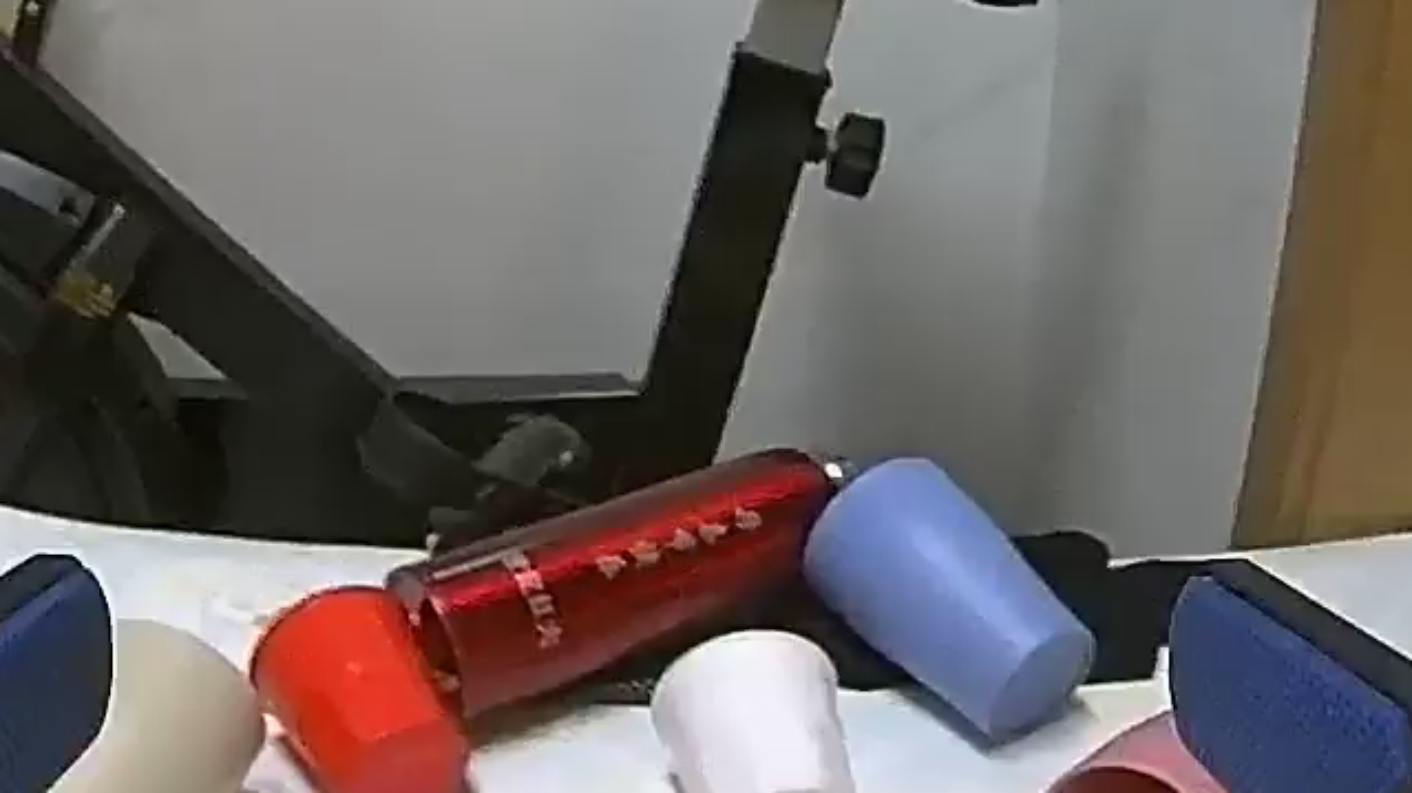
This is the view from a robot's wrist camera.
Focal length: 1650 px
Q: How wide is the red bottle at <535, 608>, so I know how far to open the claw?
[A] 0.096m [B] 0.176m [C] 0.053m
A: C
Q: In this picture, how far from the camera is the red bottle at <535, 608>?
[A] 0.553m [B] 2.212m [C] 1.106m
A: A
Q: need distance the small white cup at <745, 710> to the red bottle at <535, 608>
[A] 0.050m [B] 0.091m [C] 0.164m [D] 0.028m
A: B
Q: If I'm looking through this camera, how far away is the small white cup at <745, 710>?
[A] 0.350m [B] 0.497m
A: B
